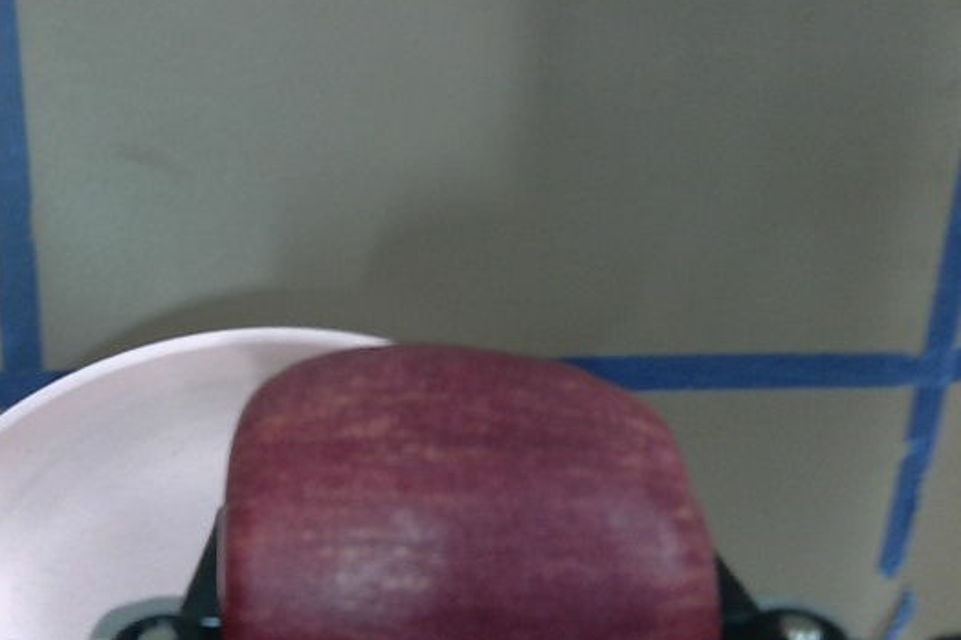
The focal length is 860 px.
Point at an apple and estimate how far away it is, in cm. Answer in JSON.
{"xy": [470, 574], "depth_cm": 10.8}
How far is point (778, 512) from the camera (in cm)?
25.2
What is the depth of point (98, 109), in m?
0.205
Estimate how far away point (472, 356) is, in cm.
13.6
